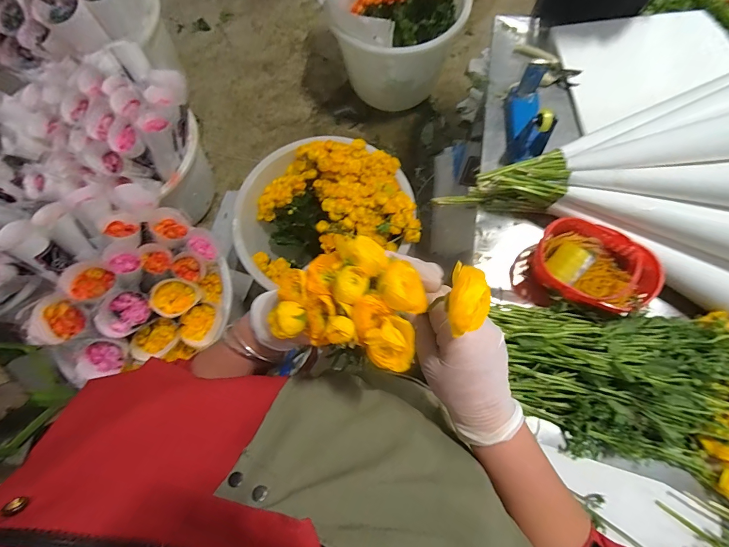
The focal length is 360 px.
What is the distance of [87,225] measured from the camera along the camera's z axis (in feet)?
3.562

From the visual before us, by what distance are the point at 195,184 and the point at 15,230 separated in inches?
23.93

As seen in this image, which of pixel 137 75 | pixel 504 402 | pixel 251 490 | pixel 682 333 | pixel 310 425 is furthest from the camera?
pixel 137 75

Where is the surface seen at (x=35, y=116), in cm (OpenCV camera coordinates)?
(-107.1, -51.1, 117.4)

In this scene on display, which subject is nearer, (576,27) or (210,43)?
(576,27)

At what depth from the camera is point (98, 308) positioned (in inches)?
36.04

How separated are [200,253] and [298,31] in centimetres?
158.1

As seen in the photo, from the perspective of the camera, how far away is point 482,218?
0.775m

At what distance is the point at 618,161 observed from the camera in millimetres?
683

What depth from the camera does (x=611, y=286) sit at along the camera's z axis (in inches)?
25.98

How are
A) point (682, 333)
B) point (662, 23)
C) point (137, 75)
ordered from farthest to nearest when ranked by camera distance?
point (137, 75) > point (662, 23) > point (682, 333)

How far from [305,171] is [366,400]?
1.066 meters

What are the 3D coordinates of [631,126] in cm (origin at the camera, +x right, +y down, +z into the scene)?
(52.2, -28.6, 70.4)

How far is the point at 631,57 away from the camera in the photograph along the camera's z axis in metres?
0.850

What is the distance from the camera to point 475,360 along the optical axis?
11.44 inches

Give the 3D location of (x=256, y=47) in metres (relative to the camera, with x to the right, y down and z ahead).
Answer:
(-0.603, -1.259, 2.008)

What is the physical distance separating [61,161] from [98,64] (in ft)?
1.229

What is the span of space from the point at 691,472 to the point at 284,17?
2.511 metres

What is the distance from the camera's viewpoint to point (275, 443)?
0.250m

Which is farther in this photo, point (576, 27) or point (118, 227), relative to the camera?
point (118, 227)

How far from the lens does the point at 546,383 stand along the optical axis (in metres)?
0.630

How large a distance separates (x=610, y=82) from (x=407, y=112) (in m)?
1.066
